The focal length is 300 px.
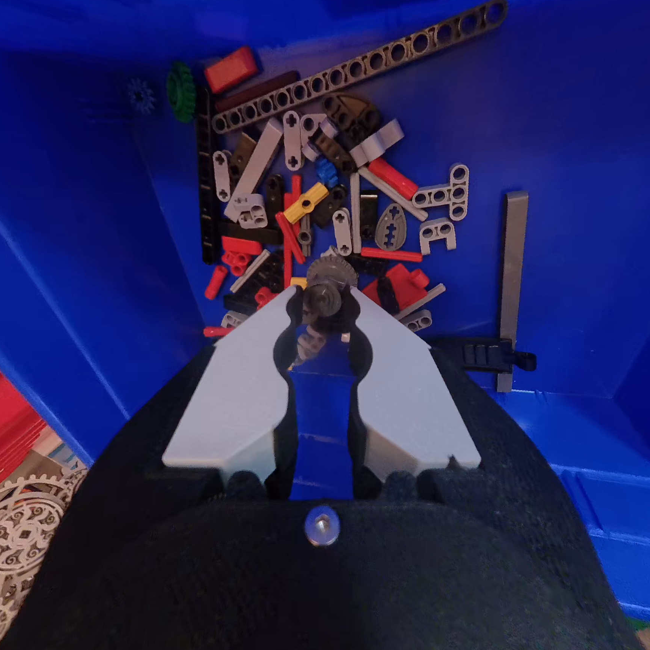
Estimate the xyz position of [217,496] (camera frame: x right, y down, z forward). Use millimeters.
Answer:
(-22, 35, 64)

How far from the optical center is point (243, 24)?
0.10 meters

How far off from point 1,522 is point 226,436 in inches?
7.23

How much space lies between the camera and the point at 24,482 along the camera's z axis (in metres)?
0.18

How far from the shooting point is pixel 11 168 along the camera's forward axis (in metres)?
0.11

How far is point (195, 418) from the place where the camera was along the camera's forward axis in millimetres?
73

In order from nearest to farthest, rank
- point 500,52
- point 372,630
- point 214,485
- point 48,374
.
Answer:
point 372,630 → point 214,485 → point 500,52 → point 48,374

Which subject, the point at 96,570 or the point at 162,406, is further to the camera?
the point at 162,406

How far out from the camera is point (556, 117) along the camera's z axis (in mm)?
116

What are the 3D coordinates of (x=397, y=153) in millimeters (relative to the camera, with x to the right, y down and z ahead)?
(32, -77, 134)

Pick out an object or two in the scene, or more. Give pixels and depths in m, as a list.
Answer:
- long grey holed beam (358, 69): 0.118 m
- blue bin (80, 230): 0.136 m
- small dark grey gear assembly (325, 293): 0.139 m

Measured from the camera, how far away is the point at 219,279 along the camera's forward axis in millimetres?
188

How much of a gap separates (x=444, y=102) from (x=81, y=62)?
0.488ft

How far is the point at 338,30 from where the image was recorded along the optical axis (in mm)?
111

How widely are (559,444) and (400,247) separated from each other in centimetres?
13.6

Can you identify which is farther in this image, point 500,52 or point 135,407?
point 135,407

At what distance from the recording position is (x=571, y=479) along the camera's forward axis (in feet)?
0.50

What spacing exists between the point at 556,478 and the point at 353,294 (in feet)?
0.27
